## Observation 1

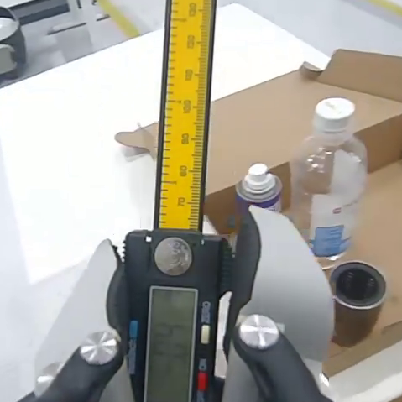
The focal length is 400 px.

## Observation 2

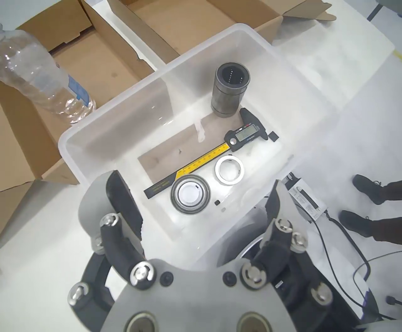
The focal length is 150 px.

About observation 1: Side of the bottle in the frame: right.
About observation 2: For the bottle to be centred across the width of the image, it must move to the right.
